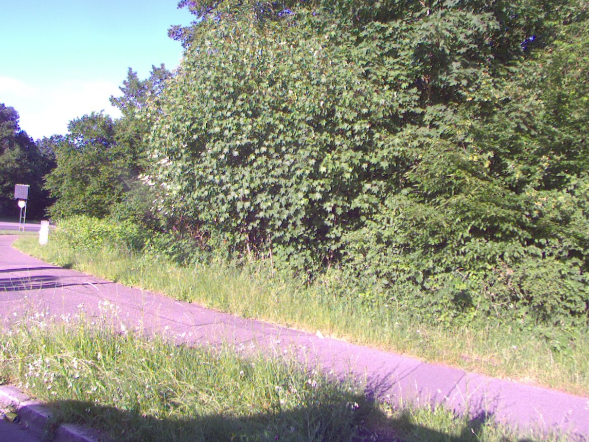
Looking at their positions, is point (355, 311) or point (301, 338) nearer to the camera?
point (301, 338)

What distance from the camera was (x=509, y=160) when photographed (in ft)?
28.2

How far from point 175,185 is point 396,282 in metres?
6.53

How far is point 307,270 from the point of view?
1197cm

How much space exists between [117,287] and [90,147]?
63.9 ft

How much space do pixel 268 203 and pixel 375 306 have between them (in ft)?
10.1

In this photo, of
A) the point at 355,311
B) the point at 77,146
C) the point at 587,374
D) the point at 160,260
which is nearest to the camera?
the point at 587,374

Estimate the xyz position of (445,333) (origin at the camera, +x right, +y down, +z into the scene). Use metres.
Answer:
(2.43, 1.75, 7.98)

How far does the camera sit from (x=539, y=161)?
768 centimetres

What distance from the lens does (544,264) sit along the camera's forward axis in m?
7.91

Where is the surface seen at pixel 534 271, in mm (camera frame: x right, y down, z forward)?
(3680, 763, 7802)

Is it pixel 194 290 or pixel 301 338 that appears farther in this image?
pixel 194 290

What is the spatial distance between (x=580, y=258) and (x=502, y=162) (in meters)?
1.96

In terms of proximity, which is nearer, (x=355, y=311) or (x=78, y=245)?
(x=355, y=311)

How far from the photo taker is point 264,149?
31.5 feet

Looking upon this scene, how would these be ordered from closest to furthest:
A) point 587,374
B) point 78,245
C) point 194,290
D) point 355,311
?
1. point 587,374
2. point 355,311
3. point 194,290
4. point 78,245

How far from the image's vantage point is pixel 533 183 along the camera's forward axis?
7.95 m

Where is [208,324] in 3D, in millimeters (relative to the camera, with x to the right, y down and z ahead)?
(-1356, 1574, 7388)

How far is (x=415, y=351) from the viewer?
22.6 ft

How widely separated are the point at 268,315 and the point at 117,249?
321 inches

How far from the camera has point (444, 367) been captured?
6.53 metres

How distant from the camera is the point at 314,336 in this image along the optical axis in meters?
7.38

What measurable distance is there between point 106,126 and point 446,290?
25.0 metres
